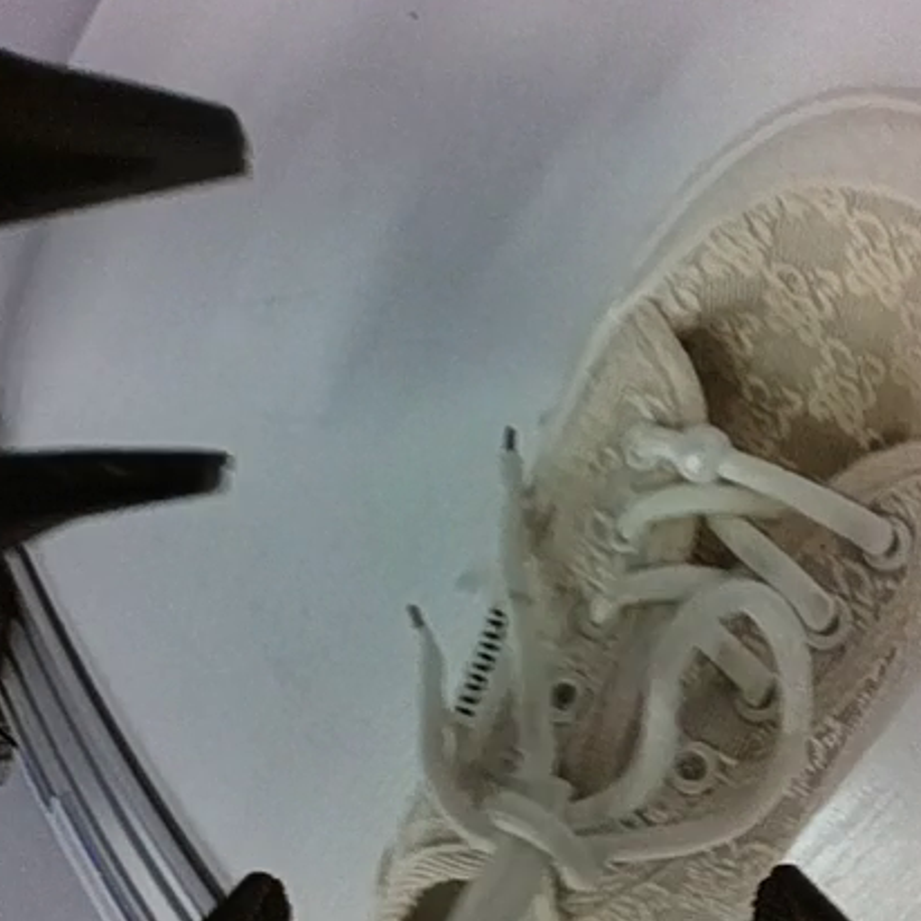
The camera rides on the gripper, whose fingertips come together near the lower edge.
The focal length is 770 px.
The gap from the gripper tips to the loose knot at pixel (545,814) is around 1.3 in.
